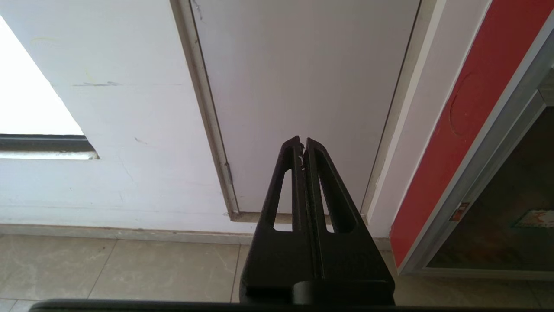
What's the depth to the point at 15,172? 1.07m
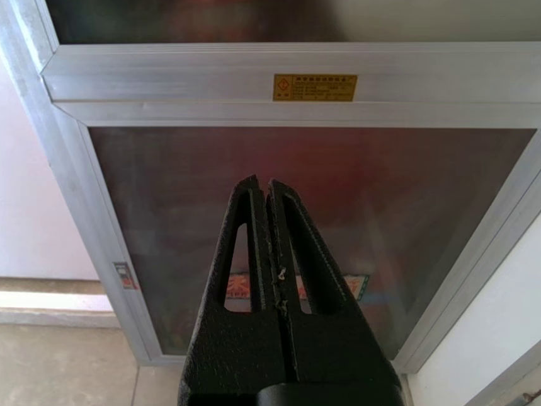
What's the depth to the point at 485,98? 0.47m
